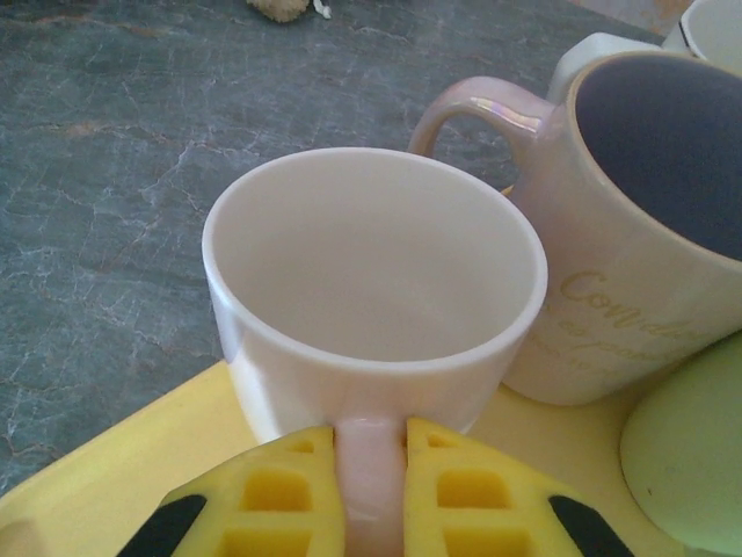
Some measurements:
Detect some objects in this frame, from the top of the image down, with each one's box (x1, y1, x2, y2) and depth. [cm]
- pearl pink mug: [409, 52, 742, 405]; 16.9 cm
- green cup: [620, 332, 742, 556]; 15.2 cm
- yellow tray: [0, 363, 683, 557]; 16.2 cm

